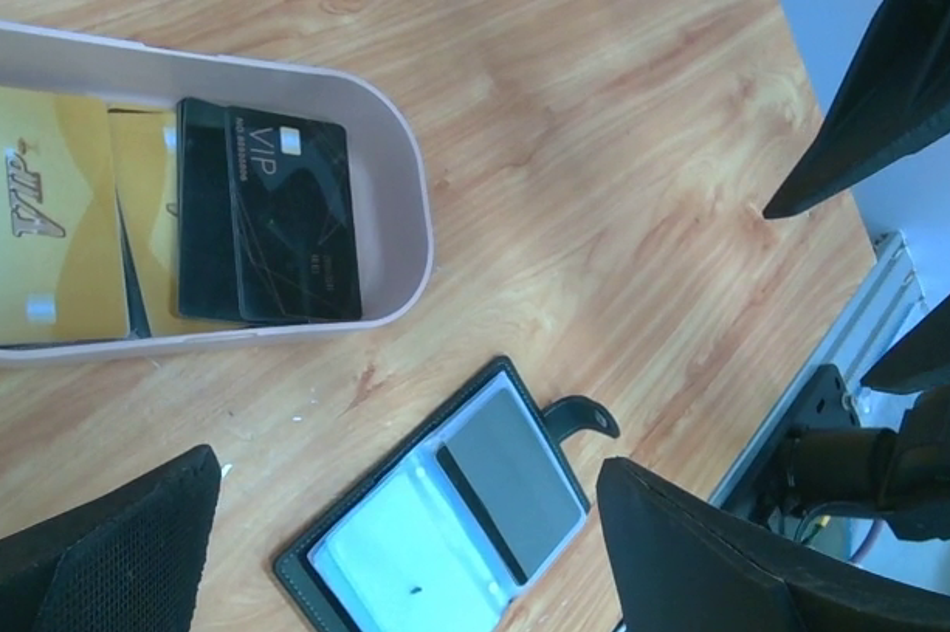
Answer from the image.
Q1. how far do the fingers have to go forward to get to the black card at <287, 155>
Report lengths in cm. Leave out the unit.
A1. 16.5

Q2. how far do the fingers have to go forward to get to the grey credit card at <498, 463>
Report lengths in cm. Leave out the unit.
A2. 9.8

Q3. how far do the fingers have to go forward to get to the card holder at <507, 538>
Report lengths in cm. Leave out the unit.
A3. 7.0

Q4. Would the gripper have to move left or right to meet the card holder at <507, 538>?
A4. right

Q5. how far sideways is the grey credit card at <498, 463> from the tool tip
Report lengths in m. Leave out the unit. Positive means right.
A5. 0.041

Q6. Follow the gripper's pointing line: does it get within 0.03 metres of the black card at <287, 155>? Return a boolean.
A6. false

